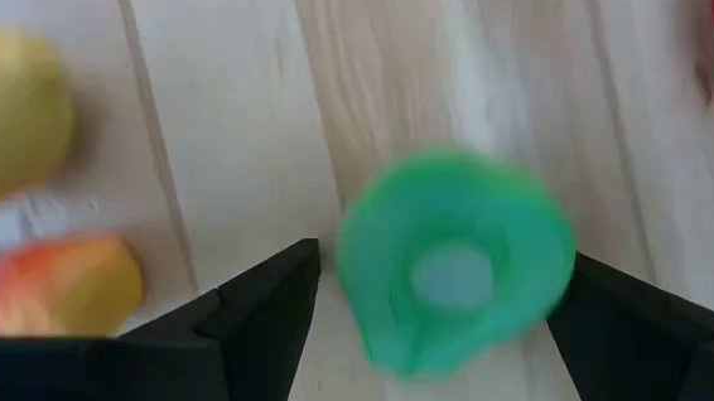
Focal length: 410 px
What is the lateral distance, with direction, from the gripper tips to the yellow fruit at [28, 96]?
9 cm left, roughly.

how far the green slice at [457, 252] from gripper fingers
I estimate 3 cm.

